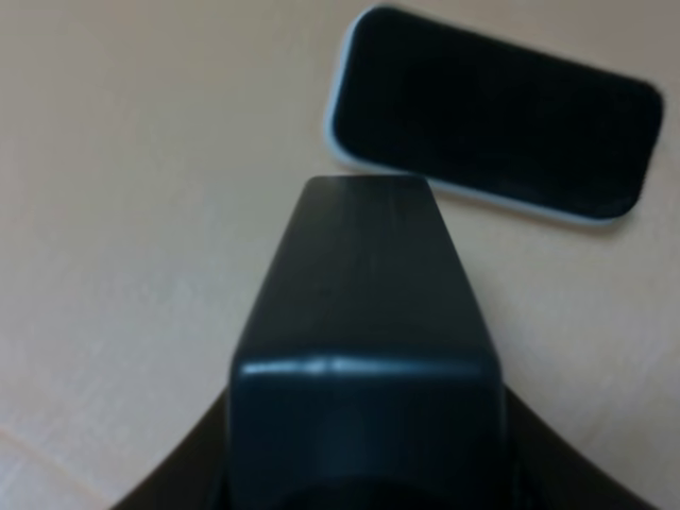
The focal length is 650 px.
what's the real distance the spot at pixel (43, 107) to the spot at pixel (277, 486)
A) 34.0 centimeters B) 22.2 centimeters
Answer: B
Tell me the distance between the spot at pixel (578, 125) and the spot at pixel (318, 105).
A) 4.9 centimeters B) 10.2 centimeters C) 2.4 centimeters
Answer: B
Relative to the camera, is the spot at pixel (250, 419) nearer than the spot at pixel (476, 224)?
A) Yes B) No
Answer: A
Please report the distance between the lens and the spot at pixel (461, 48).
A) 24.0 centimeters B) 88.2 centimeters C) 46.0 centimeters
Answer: A
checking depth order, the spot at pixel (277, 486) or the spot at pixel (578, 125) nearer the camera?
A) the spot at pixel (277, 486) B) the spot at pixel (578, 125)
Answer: A
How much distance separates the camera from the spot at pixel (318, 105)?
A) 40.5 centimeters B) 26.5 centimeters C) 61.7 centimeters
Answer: B
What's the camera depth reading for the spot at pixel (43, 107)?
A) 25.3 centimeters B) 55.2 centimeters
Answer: A
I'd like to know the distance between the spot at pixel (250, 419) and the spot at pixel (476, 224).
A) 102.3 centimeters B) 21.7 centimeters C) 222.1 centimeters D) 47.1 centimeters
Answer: B
